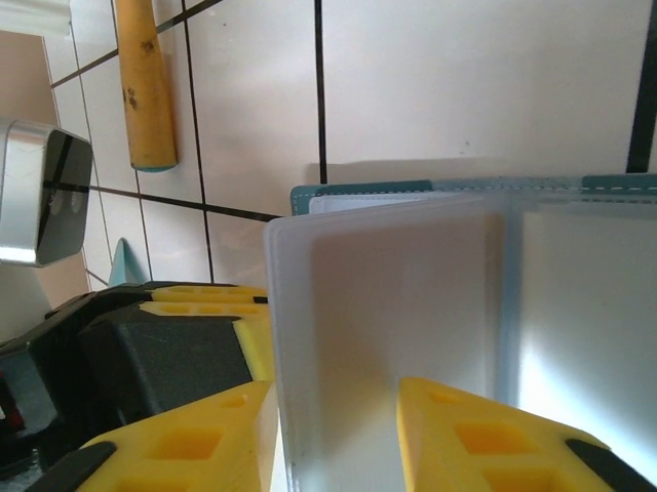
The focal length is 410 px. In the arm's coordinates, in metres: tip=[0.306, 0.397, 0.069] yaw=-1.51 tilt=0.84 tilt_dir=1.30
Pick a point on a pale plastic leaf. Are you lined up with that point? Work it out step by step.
Pale plastic leaf: at (380, 297)
Where the gripper would land, going straight down: (337, 399)
Offset right in the picture ~ 0.005 m
Offset up in the picture ~ 0.024 m
Picture right, in the arm's axes = (cos(yaw), sin(yaw)) = (cos(-1.51), sin(-1.51)) = (0.061, -0.998)
Picture up, in the arm's axes = (-sin(yaw), cos(yaw)) = (0.998, 0.061)
Move = offset right * picture right + offset up * picture up = 0.005 * (0.061, -0.998) + 0.024 * (0.998, 0.061) = (0.024, -0.004) m
Target = tip + move = (0.306, 0.397) + (0.024, -0.004) = (0.330, 0.393) m
Length of the move = sqrt(0.024**2 + (-0.004)**2) = 0.024 m
Lined up (within 0.02 m)? 0.024 >= 0.02, so no
